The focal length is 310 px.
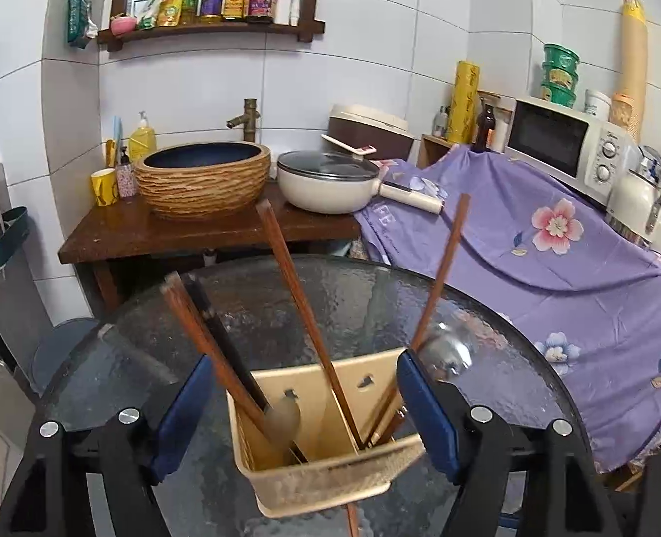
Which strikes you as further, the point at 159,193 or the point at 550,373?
the point at 159,193

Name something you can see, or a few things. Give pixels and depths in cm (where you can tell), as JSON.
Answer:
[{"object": "round glass table", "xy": [482, 317]}, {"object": "metal spoon", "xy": [285, 424], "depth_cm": 19.4}, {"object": "purple flowered cloth", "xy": [557, 257], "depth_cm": 64.6}, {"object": "white pan", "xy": [328, 183], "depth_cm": 71.1}, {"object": "beige perforated utensil holder", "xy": [328, 481], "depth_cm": 16.1}, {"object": "woven basin", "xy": [203, 178], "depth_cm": 61.4}]

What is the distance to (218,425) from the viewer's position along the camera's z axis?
29.1 cm

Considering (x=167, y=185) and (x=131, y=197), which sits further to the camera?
(x=131, y=197)

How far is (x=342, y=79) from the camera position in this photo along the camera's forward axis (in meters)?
0.981

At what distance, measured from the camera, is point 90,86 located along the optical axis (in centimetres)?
60.9

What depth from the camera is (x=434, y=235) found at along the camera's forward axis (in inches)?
30.97

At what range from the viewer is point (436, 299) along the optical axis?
0.198 m

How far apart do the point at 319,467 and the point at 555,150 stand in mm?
1043

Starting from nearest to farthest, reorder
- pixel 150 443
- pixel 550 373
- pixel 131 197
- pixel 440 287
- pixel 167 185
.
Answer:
pixel 150 443 → pixel 440 287 → pixel 550 373 → pixel 167 185 → pixel 131 197

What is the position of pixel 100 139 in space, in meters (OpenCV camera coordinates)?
(-0.782, -0.457, 0.766)

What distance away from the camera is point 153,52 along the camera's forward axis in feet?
2.270

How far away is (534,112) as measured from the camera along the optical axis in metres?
0.758

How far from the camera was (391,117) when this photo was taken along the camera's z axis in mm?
941

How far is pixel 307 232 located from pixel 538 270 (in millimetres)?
616

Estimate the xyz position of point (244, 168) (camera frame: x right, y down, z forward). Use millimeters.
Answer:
(-198, -235, 667)

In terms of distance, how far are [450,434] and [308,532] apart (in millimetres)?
246

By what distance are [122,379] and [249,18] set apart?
974 millimetres
